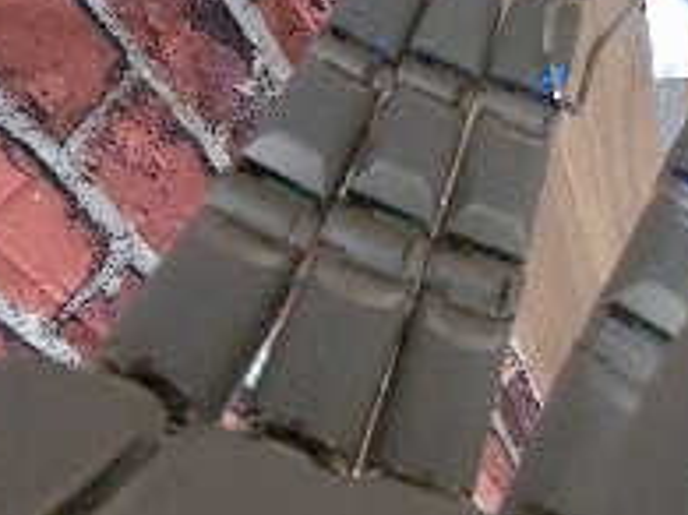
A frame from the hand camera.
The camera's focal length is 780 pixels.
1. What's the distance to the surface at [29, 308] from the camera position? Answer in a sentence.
The surface at [29, 308] sits about 46.1cm away.
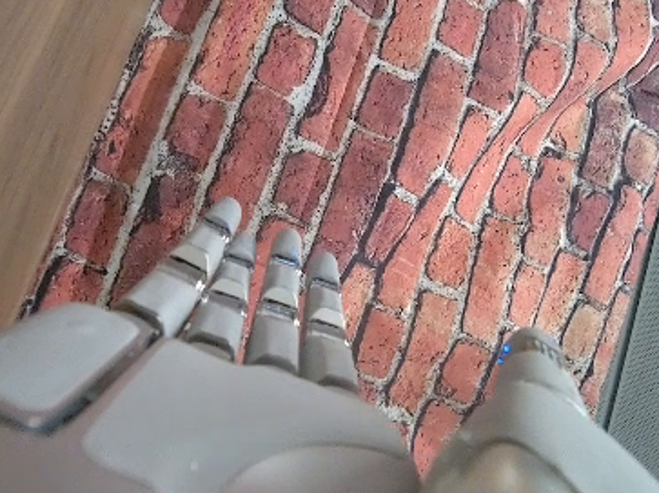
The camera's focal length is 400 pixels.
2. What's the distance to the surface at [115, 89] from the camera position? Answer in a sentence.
The surface at [115, 89] sits about 48.6cm away.
